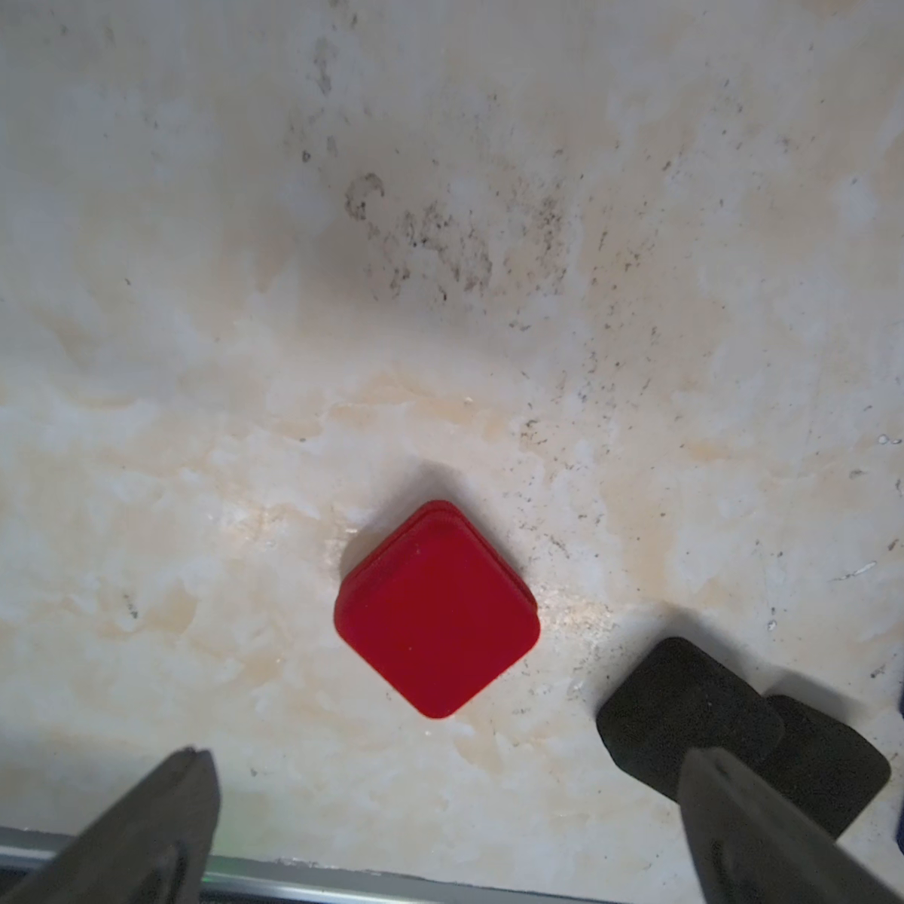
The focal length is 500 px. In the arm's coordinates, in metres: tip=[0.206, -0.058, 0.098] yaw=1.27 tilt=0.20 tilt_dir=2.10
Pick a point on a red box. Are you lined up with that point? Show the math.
Red box: pixel (433, 604)
Where the gripper would land: (402, 575)
Offset right in the picture ≈ 0.011 m
Offset up in the picture ≈ -0.010 m
Picture right, in the arm's axes = (cos(yaw), sin(yaw)) = (cos(1.27), sin(1.27)) = (0.296, 0.955)
Picture up, in the arm's axes = (-sin(yaw), cos(yaw)) = (-0.955, 0.296)
Move = offset right × picture right + offset up × picture up = 0.011 × (0.296, 0.955) + (-0.010) × (-0.955, 0.296) = (0.013, 0.008) m
Goal = tip + move = (0.206, -0.058) + (0.013, 0.008) = (0.219, -0.050) m
Length of the move = √(0.013² + 0.008²) = 0.015 m
Lined up (within 0.02 m)? 0.015 < 0.02, so yes
